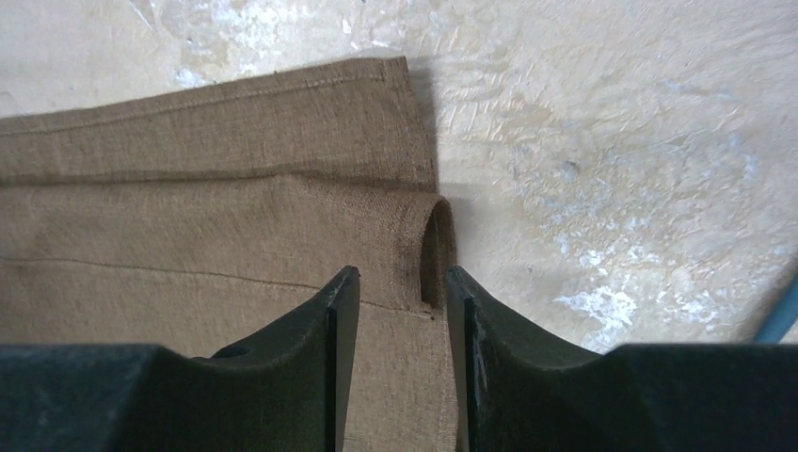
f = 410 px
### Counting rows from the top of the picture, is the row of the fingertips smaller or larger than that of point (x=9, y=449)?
smaller

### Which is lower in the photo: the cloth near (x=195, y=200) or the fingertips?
the fingertips

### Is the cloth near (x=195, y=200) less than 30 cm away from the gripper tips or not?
yes

